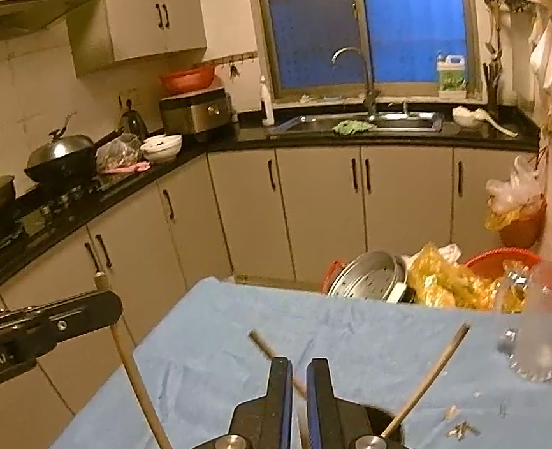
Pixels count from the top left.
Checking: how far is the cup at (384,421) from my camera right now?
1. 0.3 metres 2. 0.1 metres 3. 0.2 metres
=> 1
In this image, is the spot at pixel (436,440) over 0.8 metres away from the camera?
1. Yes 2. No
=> 2
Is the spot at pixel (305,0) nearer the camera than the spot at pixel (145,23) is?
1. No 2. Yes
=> 1
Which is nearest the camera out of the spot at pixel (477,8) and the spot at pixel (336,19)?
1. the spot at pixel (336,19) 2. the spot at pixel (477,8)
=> 2
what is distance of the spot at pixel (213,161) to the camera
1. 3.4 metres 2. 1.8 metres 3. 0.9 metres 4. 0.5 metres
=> 2
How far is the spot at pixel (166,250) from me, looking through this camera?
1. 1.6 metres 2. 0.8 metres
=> 1
